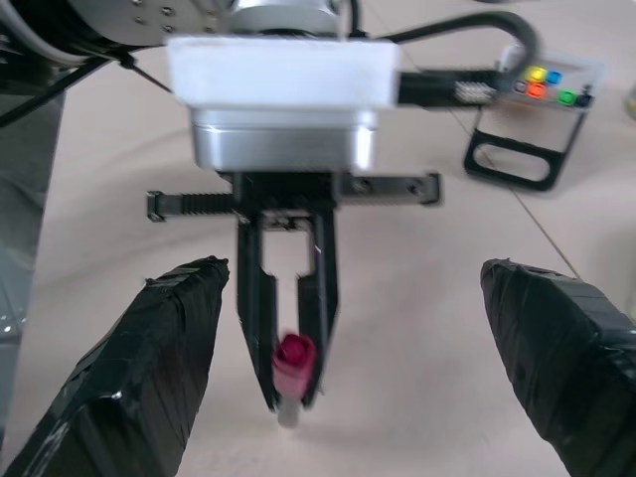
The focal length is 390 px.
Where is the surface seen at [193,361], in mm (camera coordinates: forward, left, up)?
(78, 24, -25)

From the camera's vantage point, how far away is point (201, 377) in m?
0.08

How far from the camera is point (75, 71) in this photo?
0.725 feet

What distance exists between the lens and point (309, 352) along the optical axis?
115mm

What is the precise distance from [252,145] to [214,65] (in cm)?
2.1

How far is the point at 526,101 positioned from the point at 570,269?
13.3 centimetres

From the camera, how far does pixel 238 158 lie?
103mm

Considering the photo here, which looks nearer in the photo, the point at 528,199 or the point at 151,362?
the point at 151,362

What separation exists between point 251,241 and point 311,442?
13.9cm

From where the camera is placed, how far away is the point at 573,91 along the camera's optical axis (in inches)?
11.35

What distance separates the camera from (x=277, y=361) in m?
0.12

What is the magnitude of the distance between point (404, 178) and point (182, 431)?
117 millimetres

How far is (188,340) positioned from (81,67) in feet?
0.70

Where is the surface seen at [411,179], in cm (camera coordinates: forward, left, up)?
(15.4, -3.9, 2.3)

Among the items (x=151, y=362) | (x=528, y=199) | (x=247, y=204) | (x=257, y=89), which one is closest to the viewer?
(x=151, y=362)

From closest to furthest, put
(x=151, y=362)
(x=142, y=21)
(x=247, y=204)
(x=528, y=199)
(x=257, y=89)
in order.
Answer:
(x=151, y=362) → (x=257, y=89) → (x=247, y=204) → (x=142, y=21) → (x=528, y=199)

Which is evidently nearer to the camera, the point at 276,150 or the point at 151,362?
the point at 151,362

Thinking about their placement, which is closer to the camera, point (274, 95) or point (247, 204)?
point (274, 95)

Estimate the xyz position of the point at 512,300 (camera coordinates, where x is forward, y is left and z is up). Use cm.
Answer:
(8.6, -4.4, -1.4)

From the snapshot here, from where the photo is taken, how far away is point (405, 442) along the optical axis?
21.9 cm

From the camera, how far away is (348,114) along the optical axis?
0.315 ft

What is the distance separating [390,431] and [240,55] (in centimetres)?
21.2

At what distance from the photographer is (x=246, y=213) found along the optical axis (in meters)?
0.14
